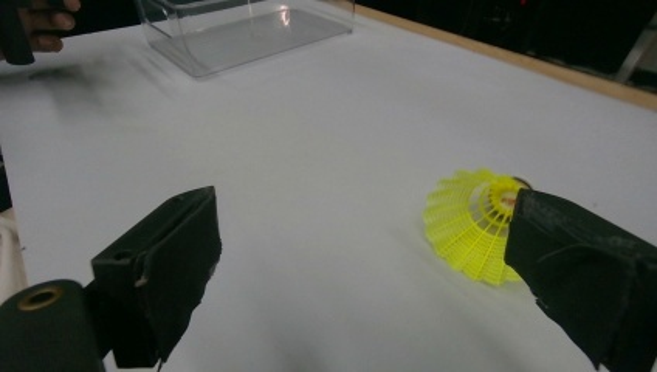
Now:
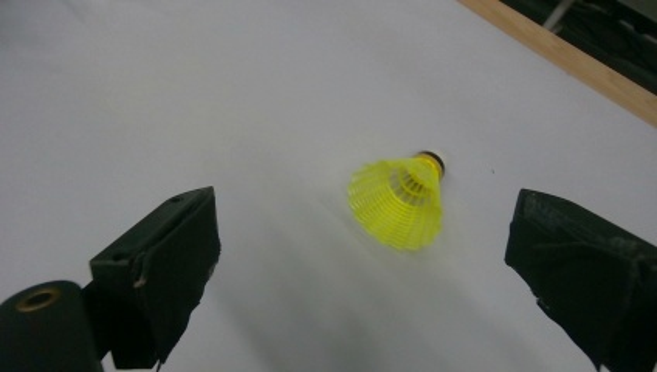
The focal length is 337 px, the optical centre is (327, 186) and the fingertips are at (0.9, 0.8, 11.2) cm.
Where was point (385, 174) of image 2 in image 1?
[464, 202]
